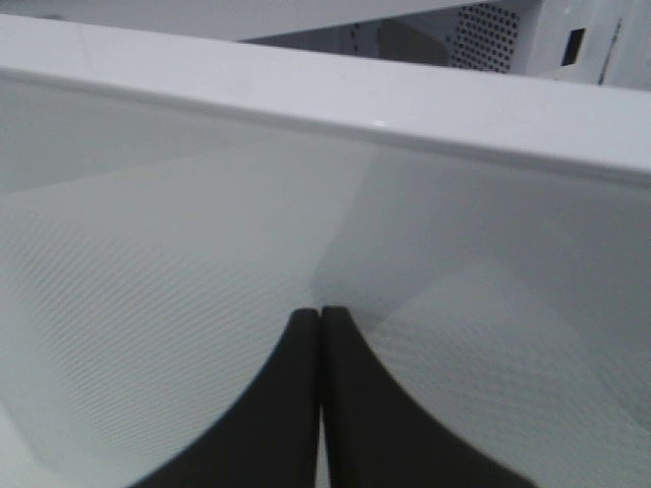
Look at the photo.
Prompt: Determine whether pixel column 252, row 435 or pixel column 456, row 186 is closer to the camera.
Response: pixel column 252, row 435

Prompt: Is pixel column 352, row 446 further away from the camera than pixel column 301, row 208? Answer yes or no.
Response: No.

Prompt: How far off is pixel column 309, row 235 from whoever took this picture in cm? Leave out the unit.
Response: 11.2

